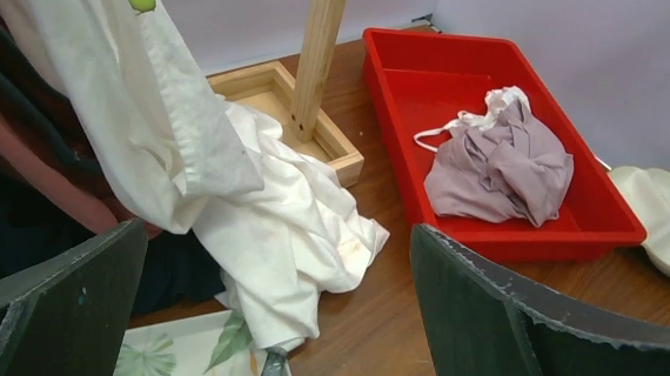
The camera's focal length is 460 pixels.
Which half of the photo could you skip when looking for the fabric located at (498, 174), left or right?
left
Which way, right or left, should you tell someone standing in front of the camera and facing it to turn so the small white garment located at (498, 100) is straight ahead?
left
